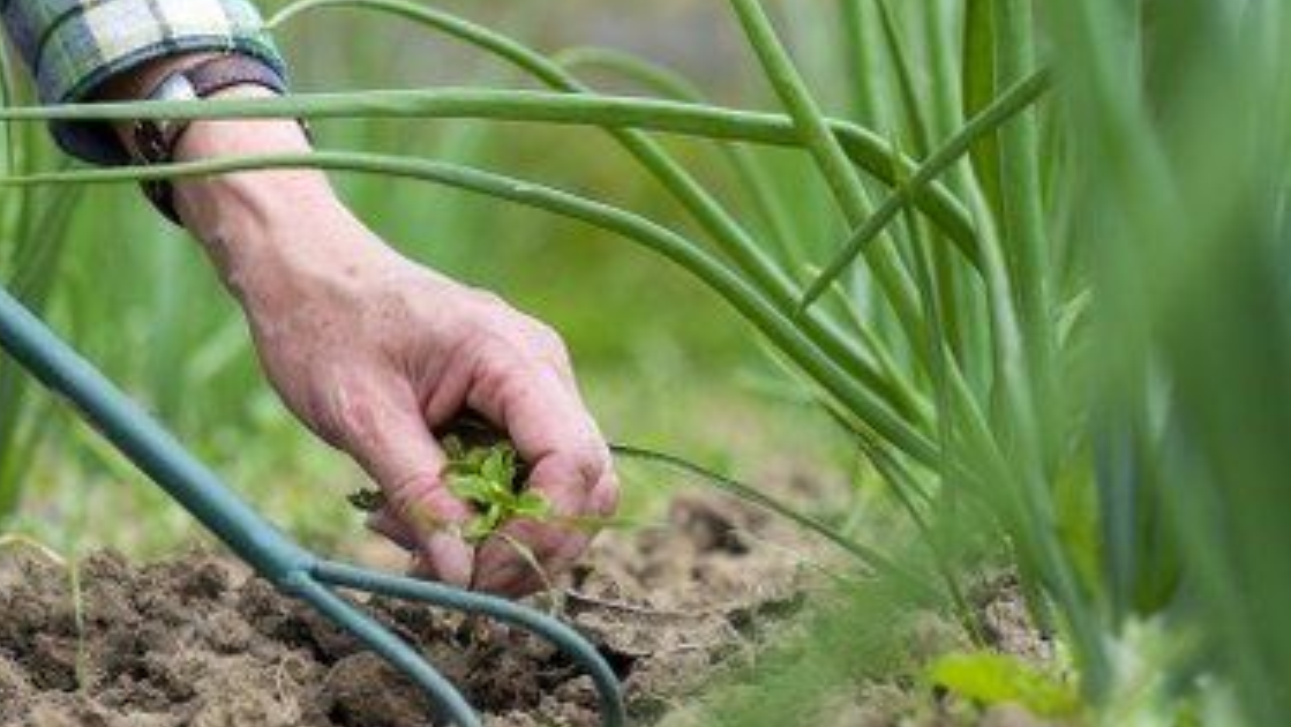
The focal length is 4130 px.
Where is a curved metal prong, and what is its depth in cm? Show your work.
Pixel: (500, 614)
Edges: (313, 562), (621, 687)
Span in the image = sqrt((621 - 313)^2 + (687 - 562)^2) = 332 px
Physical span: about 9.2 cm
Distance = focal length * physical span / span in the image = 4130 * 9.2 / 332 = 114.4 cm
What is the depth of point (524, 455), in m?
1.22
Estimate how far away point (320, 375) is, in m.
1.25
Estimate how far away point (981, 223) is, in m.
1.10
